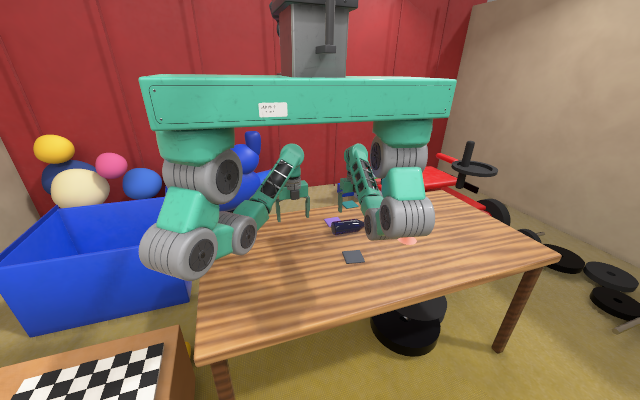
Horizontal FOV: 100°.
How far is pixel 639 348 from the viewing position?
1.747 meters

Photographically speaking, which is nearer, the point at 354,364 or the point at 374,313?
the point at 374,313

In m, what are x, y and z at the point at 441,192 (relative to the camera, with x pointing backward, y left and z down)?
(-2.008, -0.903, -0.056)

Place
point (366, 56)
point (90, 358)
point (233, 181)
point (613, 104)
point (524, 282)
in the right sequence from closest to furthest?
point (233, 181), point (90, 358), point (524, 282), point (613, 104), point (366, 56)

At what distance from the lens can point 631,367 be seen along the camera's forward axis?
163.3 centimetres

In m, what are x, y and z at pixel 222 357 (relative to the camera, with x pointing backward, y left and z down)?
(-0.869, 0.314, 0.507)

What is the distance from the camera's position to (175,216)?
50.9cm

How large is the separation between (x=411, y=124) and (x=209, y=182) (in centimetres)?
44.6

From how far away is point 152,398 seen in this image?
102.3 centimetres

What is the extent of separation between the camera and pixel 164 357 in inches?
46.70

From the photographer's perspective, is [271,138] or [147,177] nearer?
[147,177]

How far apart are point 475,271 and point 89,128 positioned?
3.719 m

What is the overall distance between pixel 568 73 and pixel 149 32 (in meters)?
4.285

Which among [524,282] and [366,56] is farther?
[366,56]

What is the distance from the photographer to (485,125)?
3.739m

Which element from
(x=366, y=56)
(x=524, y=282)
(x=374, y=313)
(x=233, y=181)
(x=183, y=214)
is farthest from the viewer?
(x=366, y=56)

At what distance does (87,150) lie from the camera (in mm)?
2945

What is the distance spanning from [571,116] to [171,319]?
4131 millimetres

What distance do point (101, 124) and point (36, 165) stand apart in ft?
2.605

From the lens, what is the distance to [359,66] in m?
3.531

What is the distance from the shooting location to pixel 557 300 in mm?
2104

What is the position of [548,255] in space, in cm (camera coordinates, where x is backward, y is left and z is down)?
(-133.8, -113.2, 27.5)

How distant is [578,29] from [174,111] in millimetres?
3884
